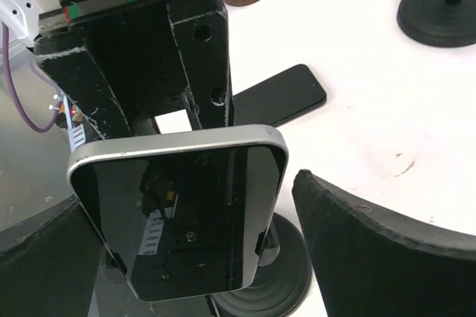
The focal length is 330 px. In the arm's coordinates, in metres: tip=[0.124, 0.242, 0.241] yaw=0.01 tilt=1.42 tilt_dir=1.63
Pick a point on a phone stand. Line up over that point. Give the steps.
Phone stand: pixel (453, 11)
Where the gripper would land: (276, 262)
Offset right in the picture: about 0.249 m
Offset up in the picture: about 0.273 m
Picture right, in the arm's axes = (cos(yaw), sin(yaw)) = (cos(0.01), sin(0.01)) = (1.000, 0.010)
Picture up, in the arm's axes = (-sin(yaw), cos(yaw)) = (-0.010, 1.000)
Move = offset right * picture right + offset up * picture up = 0.249 * (1.000, 0.010) + 0.273 * (-0.010, 1.000) = (0.246, 0.275) m
Goal = tip + move = (0.124, 0.242) + (0.246, 0.275) = (0.370, 0.517) m
Distance to move = sqrt(0.246^2 + 0.275^2) = 0.369 m
Lined up before moving (within 0.02 m)? 0.369 >= 0.02, so no
